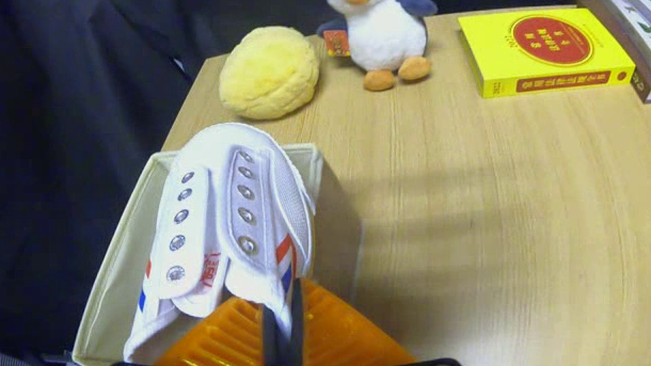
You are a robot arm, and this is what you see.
Camera-to-point column 395, row 357 range, in millimetres? Number only. 93
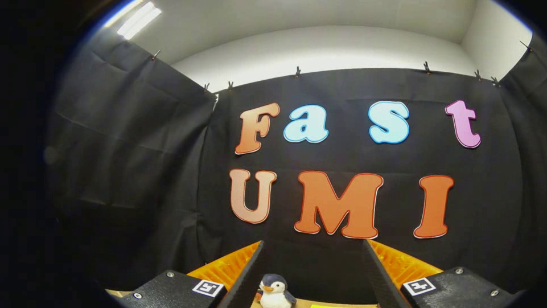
Camera-to-small plush penguin at column 275, row 294 range, in millimetres? Number only. 470
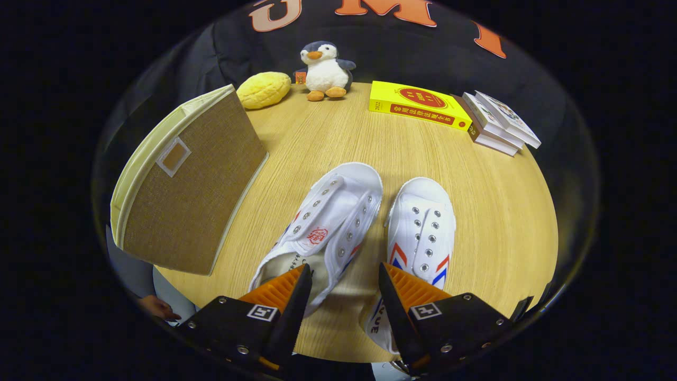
Camera-to-tabletop at column 492, row 211 range, in millimetres? Number only. 224
